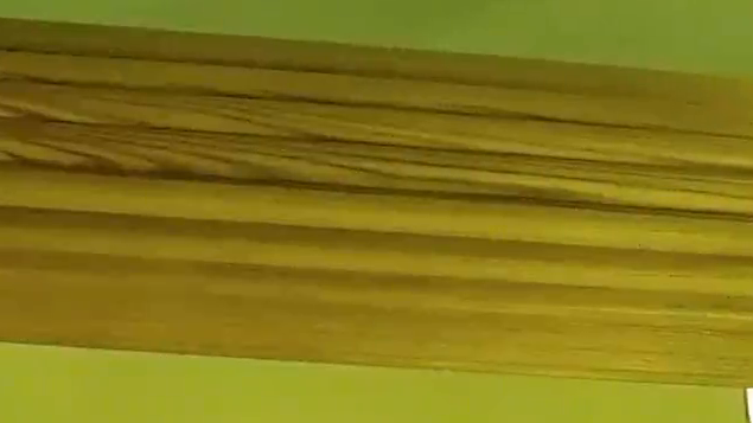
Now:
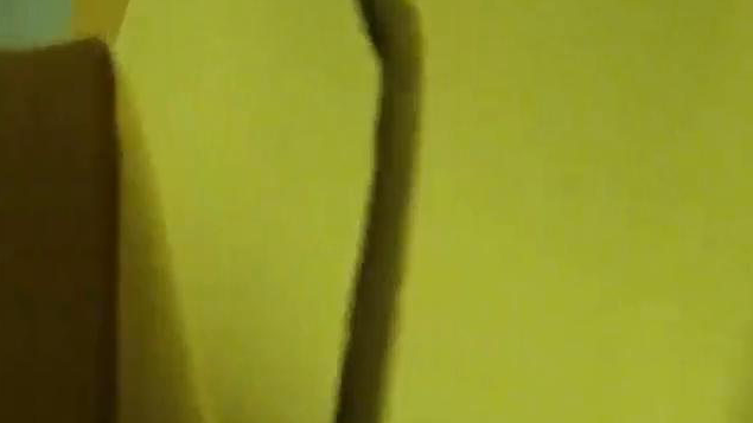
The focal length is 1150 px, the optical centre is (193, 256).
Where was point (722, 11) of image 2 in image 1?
hidden
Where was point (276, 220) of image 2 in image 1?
out of view
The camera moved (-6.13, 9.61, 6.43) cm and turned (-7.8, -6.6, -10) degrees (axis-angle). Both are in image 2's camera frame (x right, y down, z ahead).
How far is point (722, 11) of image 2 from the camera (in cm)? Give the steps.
Same point in image 1: hidden, so can't triangulate
Depth by eye ~ 118.4 cm
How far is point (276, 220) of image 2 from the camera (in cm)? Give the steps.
Same point in image 1: out of view, so can't triangulate
Depth by eye ~ 117.3 cm
